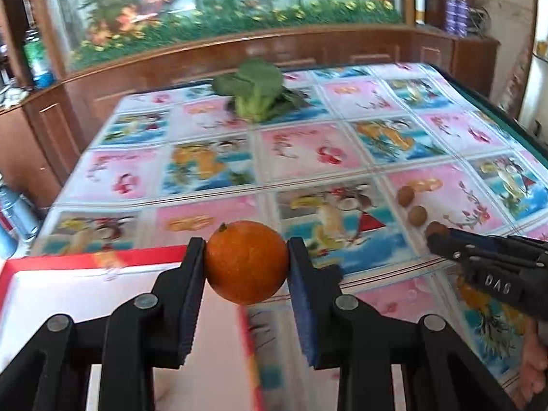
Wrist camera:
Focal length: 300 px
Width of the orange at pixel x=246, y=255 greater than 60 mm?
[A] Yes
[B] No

B

